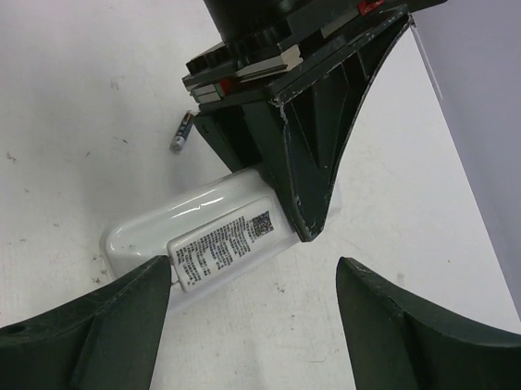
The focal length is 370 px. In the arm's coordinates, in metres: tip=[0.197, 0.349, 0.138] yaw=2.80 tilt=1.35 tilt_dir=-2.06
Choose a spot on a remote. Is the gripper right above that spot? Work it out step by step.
Remote: pixel (197, 237)
Where the gripper would land: (225, 279)
Gap right in the image ≈ -0.019 m
Gap up in the image ≈ 0.014 m
Image right, in the arm's axes = (cos(yaw), sin(yaw)) = (cos(2.80), sin(2.80)) = (-0.942, 0.335)
Image up, in the arm's axes = (-sin(yaw), cos(yaw)) = (-0.335, -0.942)
Move = gap right * image right + gap up * image up = -0.019 * (-0.942, 0.335) + 0.014 * (-0.335, -0.942) = (0.013, -0.020) m
New position = tip + move = (0.197, 0.349) + (0.013, -0.020) = (0.210, 0.329) m
Distance to move = sqrt(0.013^2 + (-0.020)^2) = 0.024 m
Lined up (within 0.02 m)? 0.024 >= 0.02, so no
